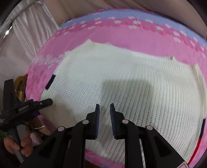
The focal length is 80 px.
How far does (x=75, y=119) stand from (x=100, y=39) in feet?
0.987

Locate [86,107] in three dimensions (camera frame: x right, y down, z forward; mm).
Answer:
(-35, 40, 155)

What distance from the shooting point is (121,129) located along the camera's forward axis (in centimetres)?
7.1

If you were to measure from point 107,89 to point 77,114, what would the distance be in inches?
3.18

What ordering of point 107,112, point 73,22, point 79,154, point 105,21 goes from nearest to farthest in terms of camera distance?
1. point 79,154
2. point 107,112
3. point 105,21
4. point 73,22

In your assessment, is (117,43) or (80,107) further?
(117,43)

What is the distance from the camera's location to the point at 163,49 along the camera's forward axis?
0.651ft

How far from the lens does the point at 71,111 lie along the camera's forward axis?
160 mm

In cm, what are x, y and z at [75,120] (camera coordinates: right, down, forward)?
(-5.7, 6.8, 15.0)

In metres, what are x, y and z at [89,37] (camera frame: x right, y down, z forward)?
(-0.061, -0.230, 0.311)

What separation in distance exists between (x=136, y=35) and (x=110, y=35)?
111 millimetres

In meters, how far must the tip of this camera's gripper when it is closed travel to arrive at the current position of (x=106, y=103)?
0.020

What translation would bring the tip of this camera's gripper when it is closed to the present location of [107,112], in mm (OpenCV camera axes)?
(7, 9, 9)

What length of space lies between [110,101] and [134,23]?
40.3 cm

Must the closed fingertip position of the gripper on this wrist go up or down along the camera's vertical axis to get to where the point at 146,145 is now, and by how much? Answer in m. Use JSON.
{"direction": "down", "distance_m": 0.018}

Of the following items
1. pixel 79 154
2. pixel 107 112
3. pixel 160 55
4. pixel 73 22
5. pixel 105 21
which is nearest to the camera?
pixel 79 154

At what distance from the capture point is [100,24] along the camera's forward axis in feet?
1.129

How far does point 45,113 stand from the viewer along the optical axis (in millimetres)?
179

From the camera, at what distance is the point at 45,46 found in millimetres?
457

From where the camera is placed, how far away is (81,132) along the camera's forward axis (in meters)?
0.064

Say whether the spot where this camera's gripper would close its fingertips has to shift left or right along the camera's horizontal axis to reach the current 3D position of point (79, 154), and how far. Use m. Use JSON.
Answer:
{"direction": "left", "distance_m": 0.018}

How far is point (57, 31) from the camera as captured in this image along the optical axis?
1.716ft

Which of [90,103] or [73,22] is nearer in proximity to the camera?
[90,103]

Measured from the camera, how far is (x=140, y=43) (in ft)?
0.752

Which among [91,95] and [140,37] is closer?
[91,95]

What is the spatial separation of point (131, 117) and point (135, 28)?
35.8cm
